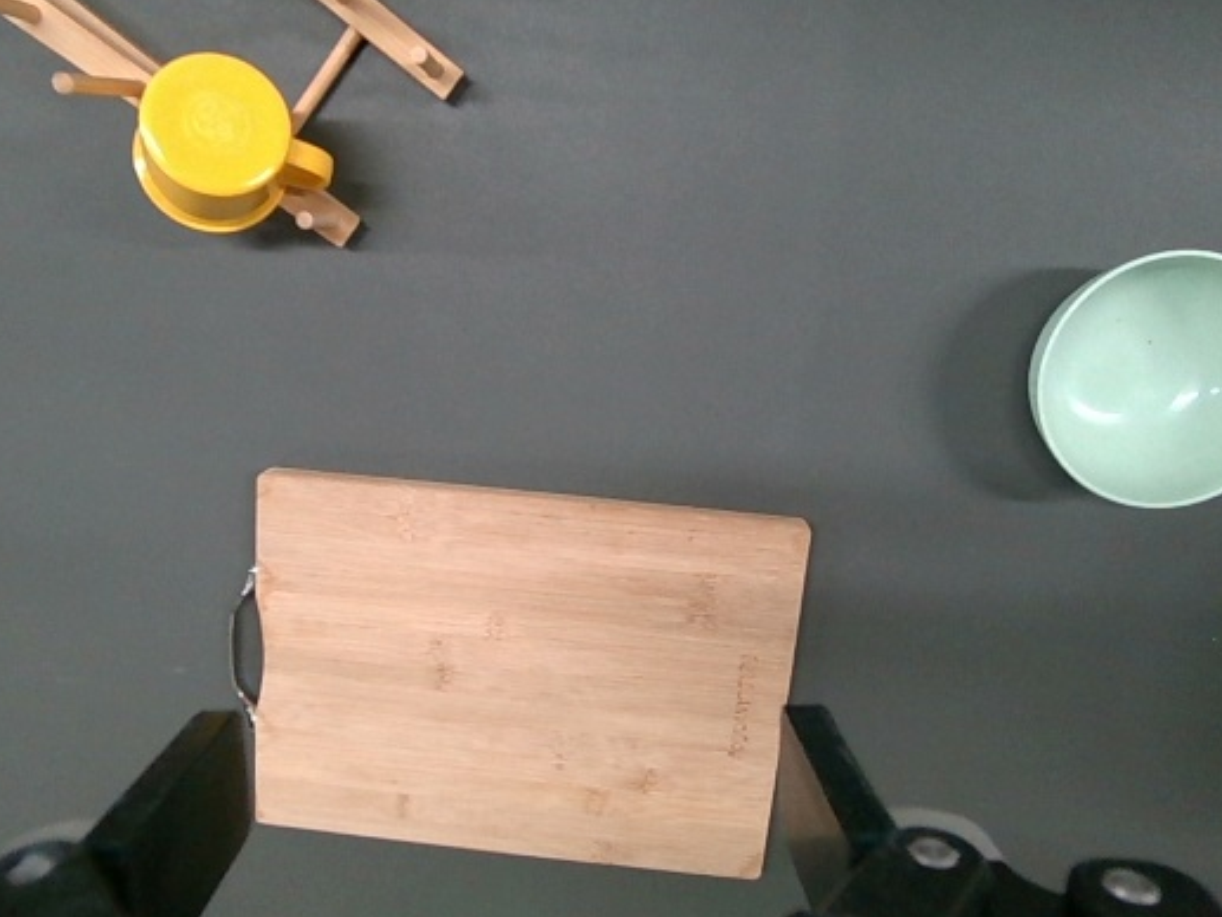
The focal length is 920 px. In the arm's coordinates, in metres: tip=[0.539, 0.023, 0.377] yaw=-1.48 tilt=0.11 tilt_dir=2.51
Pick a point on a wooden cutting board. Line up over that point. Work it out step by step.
Wooden cutting board: at (507, 672)
Going straight down, the gripper lands at: (602, 417)
Gap right in the image ~ -0.061 m
Gap up in the image ~ -0.157 m
Image right, in the arm's axes = (cos(yaw), sin(yaw)) = (cos(-1.48), sin(-1.48)) = (0.091, -0.996)
Image up, in the arm's axes = (-sin(yaw), cos(yaw)) = (0.996, 0.091)
Move = gap right * image right + gap up * image up = -0.061 * (0.091, -0.996) + (-0.157) * (0.996, 0.091) = (-0.162, 0.046) m
Goal = tip + move = (0.539, 0.023) + (-0.162, 0.046) = (0.377, 0.069) m
Distance to move = sqrt((-0.162)**2 + 0.046**2) = 0.168 m
Lined up before the move (within 0.02 m)? 0.168 >= 0.02, so no
